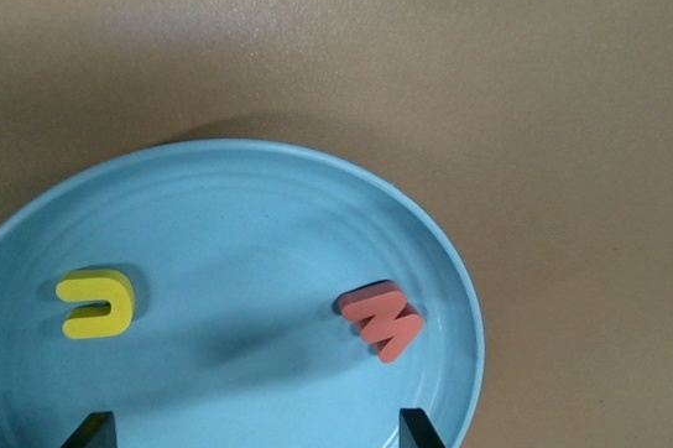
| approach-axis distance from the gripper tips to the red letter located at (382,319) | 26 millimetres. |
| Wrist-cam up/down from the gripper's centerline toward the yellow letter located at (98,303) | Up. |
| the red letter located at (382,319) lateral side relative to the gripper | Right. |
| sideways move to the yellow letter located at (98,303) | Left: 58 millimetres. |
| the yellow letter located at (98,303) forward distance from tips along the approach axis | 13 millimetres. |
